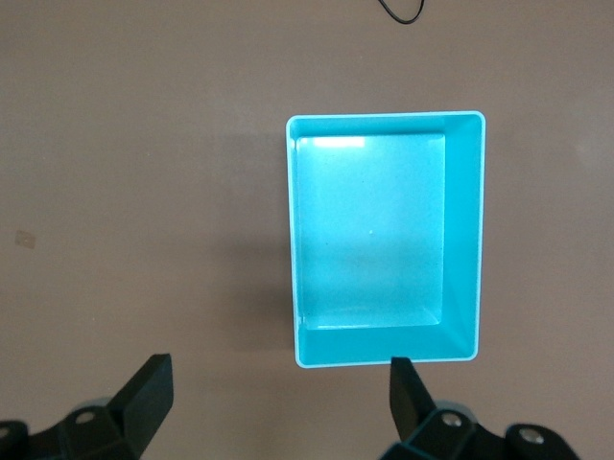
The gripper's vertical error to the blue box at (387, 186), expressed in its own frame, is 0.081 metres up.
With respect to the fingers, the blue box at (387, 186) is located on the right.
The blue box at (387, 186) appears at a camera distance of 0.553 metres.
